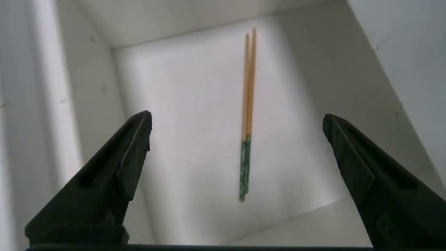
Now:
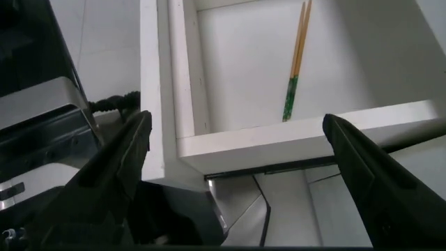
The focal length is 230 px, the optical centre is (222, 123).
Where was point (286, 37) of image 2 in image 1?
[231, 82]
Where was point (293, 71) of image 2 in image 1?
[245, 130]
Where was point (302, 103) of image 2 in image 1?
[260, 172]
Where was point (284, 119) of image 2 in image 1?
[241, 198]
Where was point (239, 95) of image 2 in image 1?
[181, 170]
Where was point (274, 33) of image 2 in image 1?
[217, 77]
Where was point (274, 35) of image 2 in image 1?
[217, 80]
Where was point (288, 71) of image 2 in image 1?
[238, 131]
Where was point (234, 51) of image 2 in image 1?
[167, 107]
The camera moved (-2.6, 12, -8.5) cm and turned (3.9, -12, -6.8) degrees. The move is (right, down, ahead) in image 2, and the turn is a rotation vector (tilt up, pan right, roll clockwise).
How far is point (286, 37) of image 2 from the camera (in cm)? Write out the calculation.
In image 1: (231, 82)
Lens distortion: small
Without the rotation = (231, 82) rotated by (-3.9, 12, 6.8) degrees = (284, 101)
Disparity in y = 101 - 37 = 64 px
Pixels from centre = 101 - 123 = -22 px
Depth = (focal length * move down - pixels from centre * move ahead) / disparity = (230 * 12 - (-22) * (-8.5)) / 64 = (2760 - 187) / 64 = 2573 / 64 = 40.2 cm
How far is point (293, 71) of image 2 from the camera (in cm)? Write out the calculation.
In image 1: (245, 130)
Lens distortion: small
Without the rotation = (245, 130) rotated by (-3.9, 12, 6.8) degrees = (294, 152)
Disparity in y = 152 - 71 = 81 px
Pixels from centre = 152 - 123 = 29 px
Depth = (focal length * move down - pixels from centre * move ahead) / disparity = (230 * 12 - 29 * (-8.5)) / 81 = (2760 - (-246.5)) / 81 = 3006.5 / 81 = 37.1 cm
